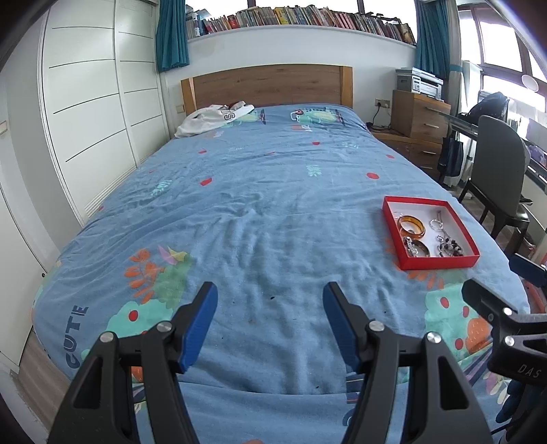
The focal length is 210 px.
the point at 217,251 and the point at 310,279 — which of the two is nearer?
the point at 310,279

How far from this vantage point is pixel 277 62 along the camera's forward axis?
1418 mm

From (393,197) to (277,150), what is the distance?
21.03 inches

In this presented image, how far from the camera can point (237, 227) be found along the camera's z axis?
0.449m

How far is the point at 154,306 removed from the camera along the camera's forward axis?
31.3 centimetres

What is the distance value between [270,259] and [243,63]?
1883mm

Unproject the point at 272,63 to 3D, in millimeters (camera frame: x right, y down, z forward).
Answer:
(18, -1478, 1422)

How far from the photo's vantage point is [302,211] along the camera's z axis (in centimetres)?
48.0

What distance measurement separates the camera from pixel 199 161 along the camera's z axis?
814 millimetres

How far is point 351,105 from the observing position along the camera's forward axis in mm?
1567

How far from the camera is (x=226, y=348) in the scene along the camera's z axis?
0.255 metres

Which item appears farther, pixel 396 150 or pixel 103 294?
pixel 396 150

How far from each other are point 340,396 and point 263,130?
1.271 meters

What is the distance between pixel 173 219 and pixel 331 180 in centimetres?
45.8

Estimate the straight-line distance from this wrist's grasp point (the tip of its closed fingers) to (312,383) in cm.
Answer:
19.2

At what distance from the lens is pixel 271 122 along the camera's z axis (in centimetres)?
131.2

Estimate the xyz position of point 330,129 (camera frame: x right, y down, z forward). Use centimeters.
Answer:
(36.3, -61.4, 114.5)

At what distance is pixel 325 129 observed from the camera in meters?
1.150

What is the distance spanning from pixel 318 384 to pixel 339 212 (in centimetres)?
36.2

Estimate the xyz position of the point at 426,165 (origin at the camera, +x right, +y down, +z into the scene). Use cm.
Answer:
(147.9, -61.6, 152.1)

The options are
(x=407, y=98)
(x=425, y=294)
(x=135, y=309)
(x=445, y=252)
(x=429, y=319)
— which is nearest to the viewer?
(x=429, y=319)

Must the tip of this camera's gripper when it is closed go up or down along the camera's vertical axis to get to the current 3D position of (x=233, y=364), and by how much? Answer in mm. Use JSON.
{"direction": "down", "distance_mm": 144}

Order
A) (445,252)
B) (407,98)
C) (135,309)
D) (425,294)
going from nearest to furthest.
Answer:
(425,294) → (135,309) → (445,252) → (407,98)

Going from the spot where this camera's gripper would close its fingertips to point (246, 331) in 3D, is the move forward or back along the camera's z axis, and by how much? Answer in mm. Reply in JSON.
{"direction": "forward", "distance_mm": 146}

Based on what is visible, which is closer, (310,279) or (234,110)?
(310,279)

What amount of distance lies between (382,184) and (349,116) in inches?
41.25

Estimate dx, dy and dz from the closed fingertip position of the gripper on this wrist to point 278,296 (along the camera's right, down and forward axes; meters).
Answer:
(0.013, 0.069, 0.190)
